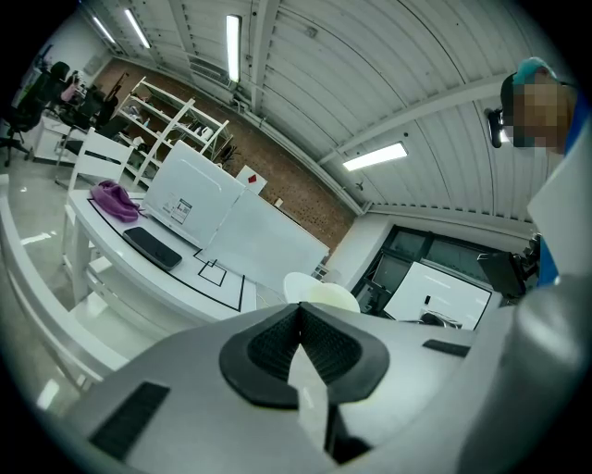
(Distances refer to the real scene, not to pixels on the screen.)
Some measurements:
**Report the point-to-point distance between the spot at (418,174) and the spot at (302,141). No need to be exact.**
Going straight from the spot at (418,174) to the spot at (302,141) covers 259 centimetres.

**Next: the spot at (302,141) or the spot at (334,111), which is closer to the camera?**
Depth-wise, of the spot at (302,141) and the spot at (334,111), the nearer is the spot at (334,111).

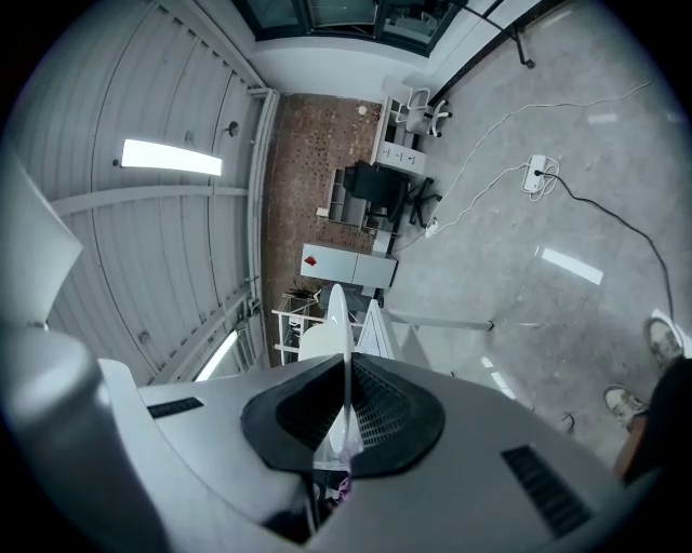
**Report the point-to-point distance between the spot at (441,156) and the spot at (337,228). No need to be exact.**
Going straight from the spot at (441,156) to the spot at (337,228) covers 193 centimetres.

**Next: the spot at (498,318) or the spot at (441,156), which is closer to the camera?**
Depth-wise, of the spot at (498,318) and the spot at (441,156), the nearer is the spot at (498,318).

